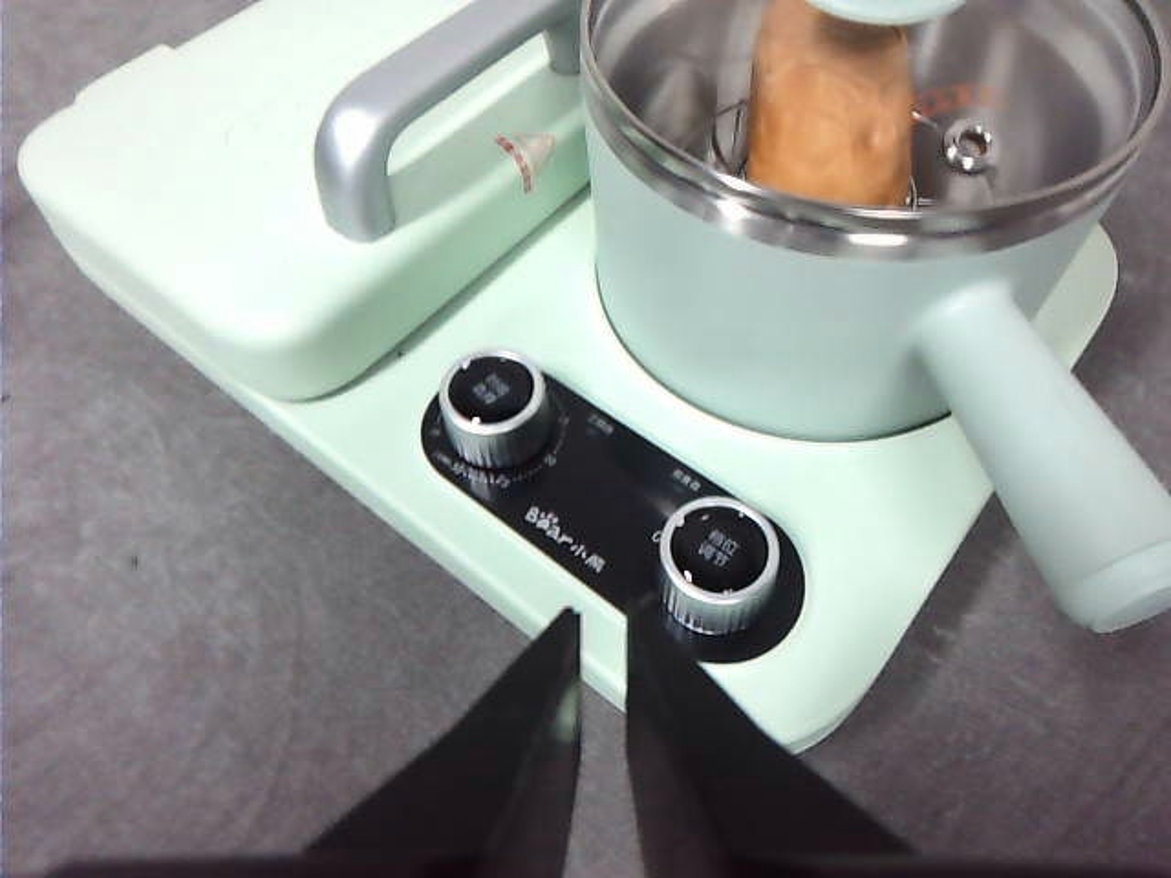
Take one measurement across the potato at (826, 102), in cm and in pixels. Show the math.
Physical size ≈ 4.6 cm
Edge pixels: (753, 97), (912, 108)
Size in pixels = sqrt((912 - 753)^2 + (108 - 97)^2) = 159 px
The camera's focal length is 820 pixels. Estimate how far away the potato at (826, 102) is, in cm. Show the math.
Distance from the camera = focal length * physical size / size in pixels = 820 * 4.6 / 159 = 23.7 cm
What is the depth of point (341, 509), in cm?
31.9
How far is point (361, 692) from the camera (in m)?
0.280
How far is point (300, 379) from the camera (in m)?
0.269
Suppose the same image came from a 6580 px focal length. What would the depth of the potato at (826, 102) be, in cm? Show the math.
Distance from the camera = focal length * physical size / size in pixels = 6580 * 4.6 / 159 = 190.4 cm
